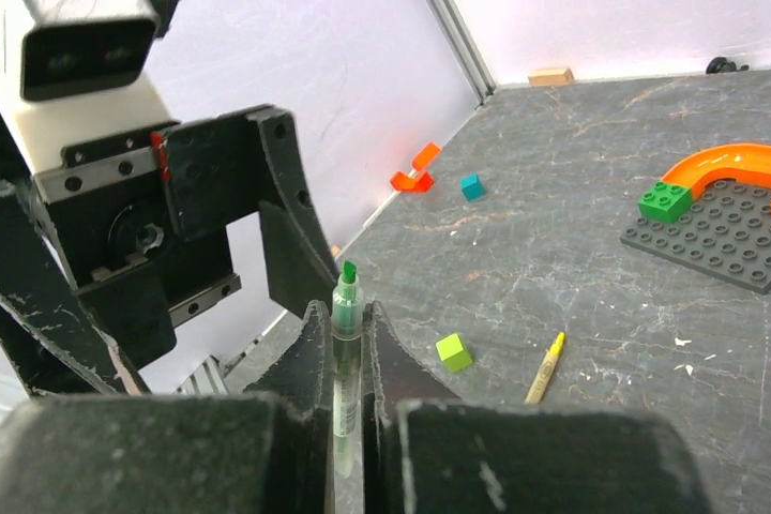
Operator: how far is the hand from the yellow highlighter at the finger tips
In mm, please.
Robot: approximately 322 millimeters
